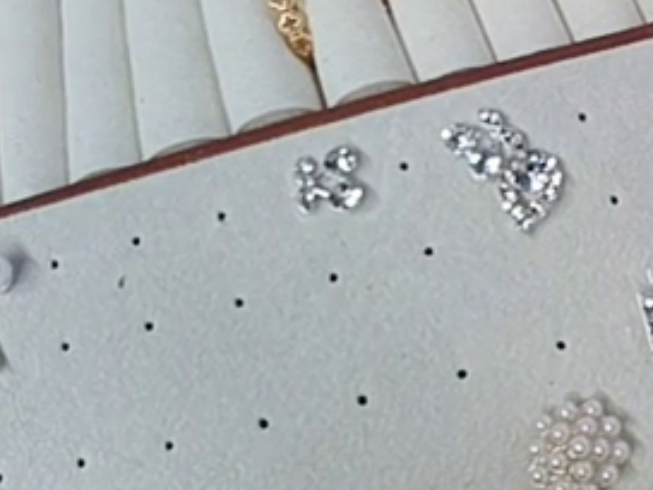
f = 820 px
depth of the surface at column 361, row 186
Depth: 4.9 in.
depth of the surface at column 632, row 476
Depth: 4.1 in.
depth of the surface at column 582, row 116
Depth: 4.8 in.
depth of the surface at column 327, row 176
Depth: 4.9 in.
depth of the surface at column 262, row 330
Depth: 4.7 in.
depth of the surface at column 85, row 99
Depth: 5.6 in.
